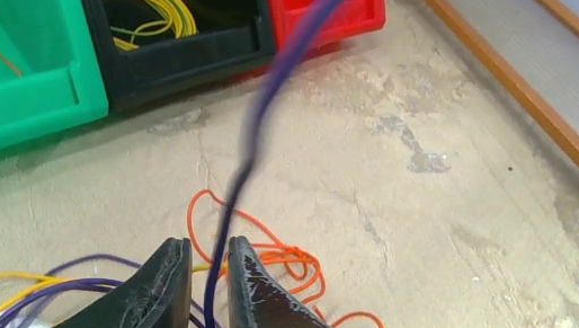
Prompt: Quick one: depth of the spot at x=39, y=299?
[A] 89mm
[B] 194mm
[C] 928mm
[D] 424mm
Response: B

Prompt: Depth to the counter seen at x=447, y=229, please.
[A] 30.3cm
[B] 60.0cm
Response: A

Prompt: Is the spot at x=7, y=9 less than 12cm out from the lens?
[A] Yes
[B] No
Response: B

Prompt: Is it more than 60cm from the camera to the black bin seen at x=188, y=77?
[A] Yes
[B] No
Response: B

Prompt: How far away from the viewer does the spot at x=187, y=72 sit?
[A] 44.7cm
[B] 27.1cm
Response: B

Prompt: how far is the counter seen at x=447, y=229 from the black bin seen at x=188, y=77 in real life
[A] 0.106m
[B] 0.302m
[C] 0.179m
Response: C

